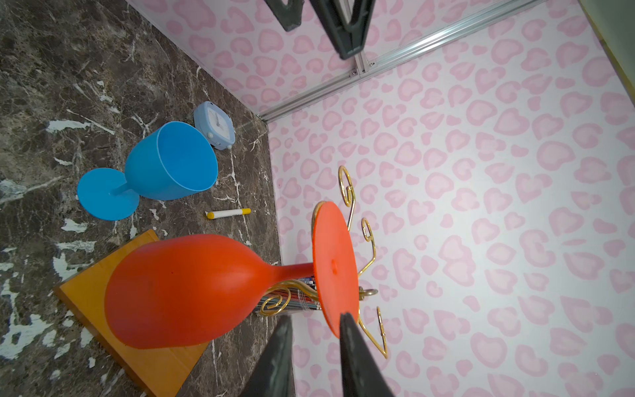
What distance is the spot at 240,248 from the camera at, in inches? Leave out the unit.

6.5

How much distance separates the camera from the spot at 270,255, in inches? Leave out the unit.

26.3

Does the spot at 475,338 or the spot at 483,78 sit farther from the camera?

spot at 483,78

Which one's further back, the spot at 248,326 or the spot at 416,295?

spot at 416,295

please estimate depth for the spot at 566,88
Report lengths in inches. Leave out the unit.

22.3

Give the 3D distance separating the spot at 240,248 and the spot at 270,255. Report lengths in inches. Leave out the unit.

20.6

Determine the distance from the spot at 566,88 to the spot at 475,338. Report lengths in inches. Leave out the unit.

25.0

